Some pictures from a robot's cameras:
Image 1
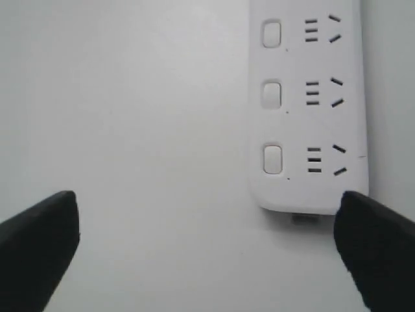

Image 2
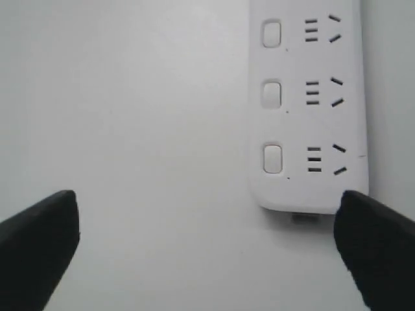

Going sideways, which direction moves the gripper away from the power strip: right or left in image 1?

Left.

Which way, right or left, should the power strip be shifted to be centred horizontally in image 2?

Left.

